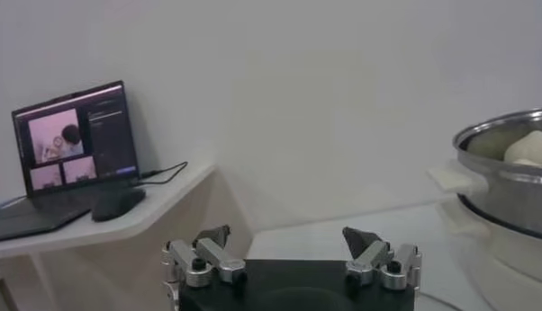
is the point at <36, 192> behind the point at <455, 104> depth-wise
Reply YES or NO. YES
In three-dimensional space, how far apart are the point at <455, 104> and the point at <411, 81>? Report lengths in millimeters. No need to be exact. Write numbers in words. one hundred seven millimetres
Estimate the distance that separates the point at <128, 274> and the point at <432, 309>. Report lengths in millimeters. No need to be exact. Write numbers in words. eight hundred forty millimetres
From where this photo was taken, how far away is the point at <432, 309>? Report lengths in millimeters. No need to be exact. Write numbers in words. four hundred three millimetres
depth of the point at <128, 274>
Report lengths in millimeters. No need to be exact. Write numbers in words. nine hundred millimetres
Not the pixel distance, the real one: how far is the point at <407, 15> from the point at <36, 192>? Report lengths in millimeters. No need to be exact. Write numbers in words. one thousand thirty millimetres
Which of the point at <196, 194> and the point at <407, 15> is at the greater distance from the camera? the point at <196, 194>
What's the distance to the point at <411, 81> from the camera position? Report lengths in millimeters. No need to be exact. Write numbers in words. six hundred thirty-five millimetres
